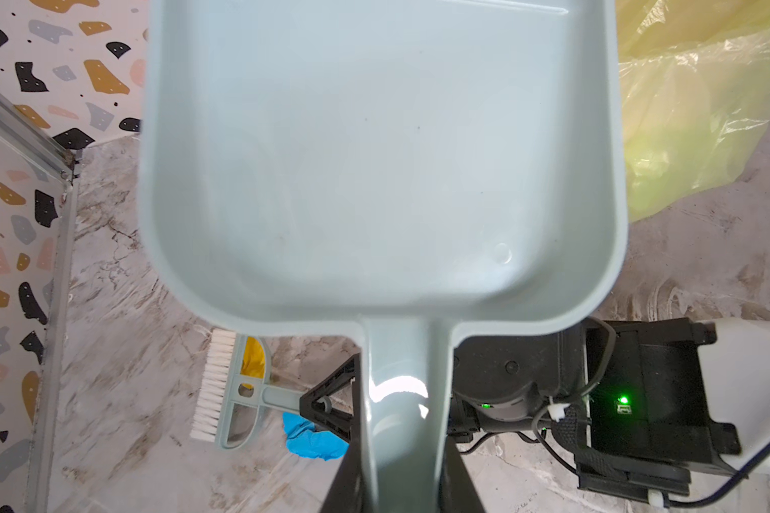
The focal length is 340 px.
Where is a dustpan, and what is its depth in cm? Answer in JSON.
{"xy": [381, 193], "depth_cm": 10.3}
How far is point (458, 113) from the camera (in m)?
0.107
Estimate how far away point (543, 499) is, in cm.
31.4
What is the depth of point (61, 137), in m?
0.534
